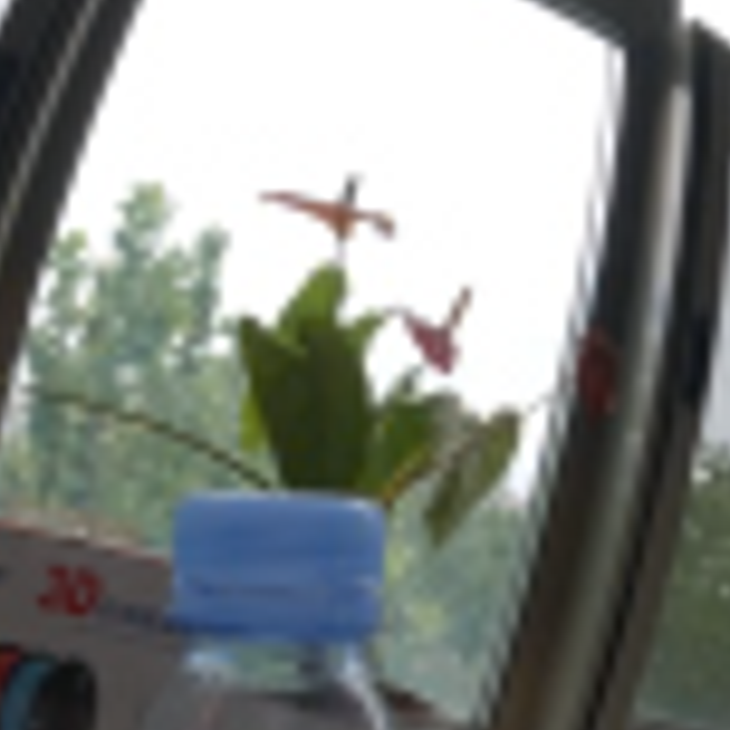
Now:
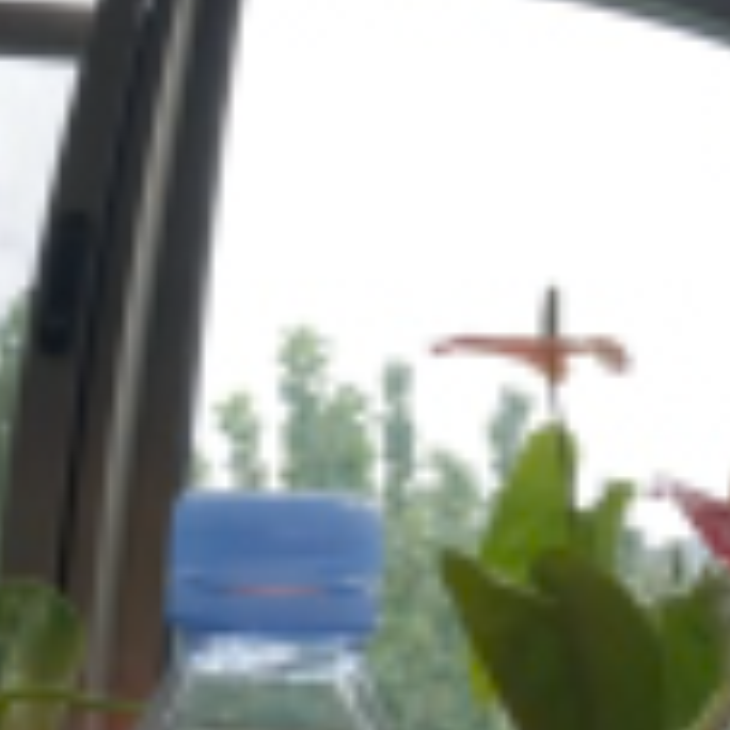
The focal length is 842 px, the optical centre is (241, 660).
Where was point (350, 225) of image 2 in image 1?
[219, 105]
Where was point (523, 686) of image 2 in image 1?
[280, 413]
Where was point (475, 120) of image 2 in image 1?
[346, 45]
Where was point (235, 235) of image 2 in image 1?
[125, 94]
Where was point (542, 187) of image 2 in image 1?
[384, 108]
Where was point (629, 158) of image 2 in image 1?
[465, 101]
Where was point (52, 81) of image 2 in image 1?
out of view
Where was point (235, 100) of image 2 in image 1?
out of view
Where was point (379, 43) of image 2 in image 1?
out of view
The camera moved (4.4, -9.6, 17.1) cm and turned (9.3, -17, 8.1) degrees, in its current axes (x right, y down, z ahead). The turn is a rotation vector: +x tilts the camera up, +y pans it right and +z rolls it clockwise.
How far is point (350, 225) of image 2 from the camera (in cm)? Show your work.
Match in image 1: (219, 105)
Lens distortion: too large to triangulate
Estimated depth ~ 69.8 cm
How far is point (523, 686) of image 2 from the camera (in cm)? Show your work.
Match in image 1: (280, 413)
Lens distortion: too large to triangulate
Estimated depth ~ 33.5 cm
